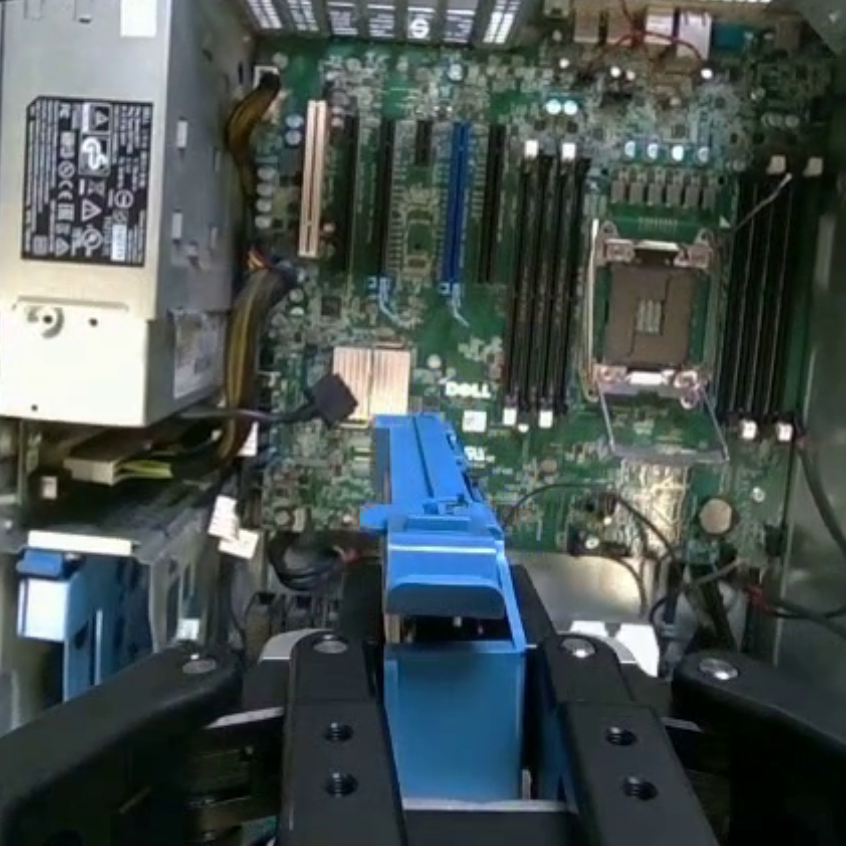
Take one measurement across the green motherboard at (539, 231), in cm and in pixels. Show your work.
Actual size ≈ 29.4 cm
Edge pixels: (528, 549), (546, 43)
Size in pixels = √((546 - 528)² + (549 - 43)²) = 506 px
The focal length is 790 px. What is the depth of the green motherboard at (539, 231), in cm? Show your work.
Distance = focal length · actual size / size in pixels = 790 · 29.4 / 506 = 45.9 cm
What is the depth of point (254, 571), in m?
0.476
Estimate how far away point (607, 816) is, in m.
0.072
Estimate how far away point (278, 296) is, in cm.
39.1
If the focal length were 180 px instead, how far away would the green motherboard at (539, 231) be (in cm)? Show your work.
Distance = focal length · actual size / size in pixels = 180 · 29.4 / 506 = 10.5 cm
